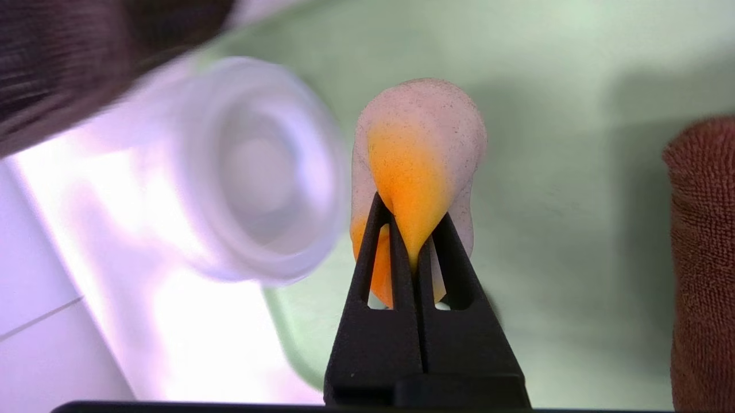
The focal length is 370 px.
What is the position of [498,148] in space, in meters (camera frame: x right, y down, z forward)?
(0.061, -0.029, 0.177)

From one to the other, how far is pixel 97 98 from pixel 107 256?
37.2 cm

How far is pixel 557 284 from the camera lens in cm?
18.5

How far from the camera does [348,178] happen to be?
22.3 cm

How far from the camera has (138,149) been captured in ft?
1.087

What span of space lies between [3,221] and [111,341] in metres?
0.216

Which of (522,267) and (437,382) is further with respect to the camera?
(522,267)

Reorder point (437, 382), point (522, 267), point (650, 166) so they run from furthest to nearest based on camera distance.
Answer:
point (522, 267) → point (650, 166) → point (437, 382)

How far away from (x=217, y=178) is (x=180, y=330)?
345mm

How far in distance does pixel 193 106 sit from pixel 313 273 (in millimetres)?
160

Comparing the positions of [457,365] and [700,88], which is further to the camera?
[700,88]

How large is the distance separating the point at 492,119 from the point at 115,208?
0.395m

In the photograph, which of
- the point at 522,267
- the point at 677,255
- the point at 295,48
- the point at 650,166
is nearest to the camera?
the point at 677,255

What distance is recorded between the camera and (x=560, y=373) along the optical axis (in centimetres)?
20.1

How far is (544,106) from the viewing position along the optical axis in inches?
6.34

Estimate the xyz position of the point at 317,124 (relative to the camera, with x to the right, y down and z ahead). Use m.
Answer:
(-0.028, -0.045, 0.201)

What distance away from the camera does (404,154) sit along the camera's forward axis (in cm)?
10.1

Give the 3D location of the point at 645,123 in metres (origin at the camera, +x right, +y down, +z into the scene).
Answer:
(0.108, -0.034, 0.146)

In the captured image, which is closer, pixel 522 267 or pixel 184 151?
pixel 184 151

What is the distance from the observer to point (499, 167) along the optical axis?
0.180 m

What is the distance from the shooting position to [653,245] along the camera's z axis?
15.9 cm

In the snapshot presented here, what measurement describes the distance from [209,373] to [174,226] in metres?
0.345

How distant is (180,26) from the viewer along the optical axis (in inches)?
6.93
